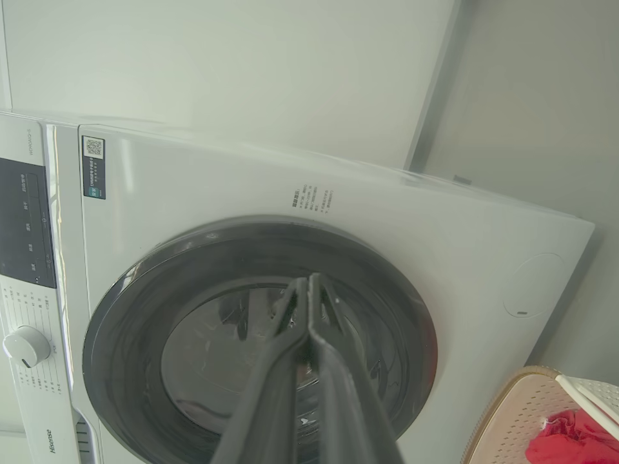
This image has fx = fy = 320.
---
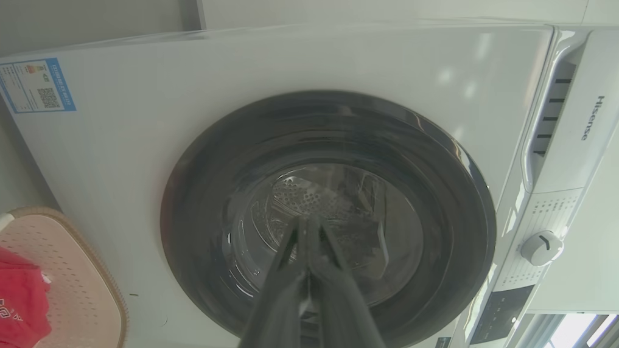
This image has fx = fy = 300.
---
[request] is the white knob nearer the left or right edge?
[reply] Right
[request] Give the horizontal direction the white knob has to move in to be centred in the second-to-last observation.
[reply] Right
